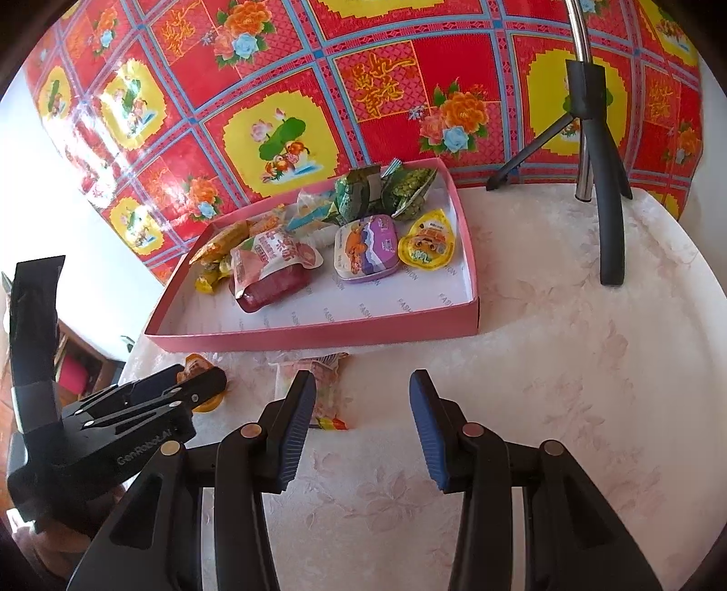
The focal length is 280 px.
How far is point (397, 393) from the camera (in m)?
0.143
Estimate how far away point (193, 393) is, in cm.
14.1
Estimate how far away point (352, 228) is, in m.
0.215
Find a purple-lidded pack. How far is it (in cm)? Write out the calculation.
Location: (364, 255)
Endpoints: (334, 255), (397, 242)
Size in the image = √((397 − 334)² + (255 − 242)²) = 64 px
Actual size ≈ 4.6 cm
Depth = focal length × actual size / size in the image = 280 × 4.6 / 64 = 20.1 cm
